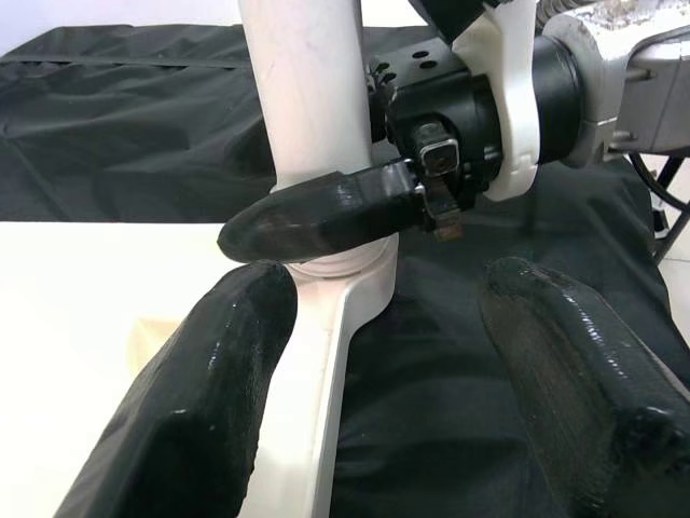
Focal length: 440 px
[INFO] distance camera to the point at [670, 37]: 13.1 cm
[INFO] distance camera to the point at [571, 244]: 24.4 cm
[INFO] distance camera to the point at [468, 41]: 13.5 cm
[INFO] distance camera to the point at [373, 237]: 13.3 cm
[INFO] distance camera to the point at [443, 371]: 19.8 cm
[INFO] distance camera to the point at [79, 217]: 29.2 cm
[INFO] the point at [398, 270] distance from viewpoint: 24.2 cm
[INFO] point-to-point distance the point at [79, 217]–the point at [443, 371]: 25.5 cm
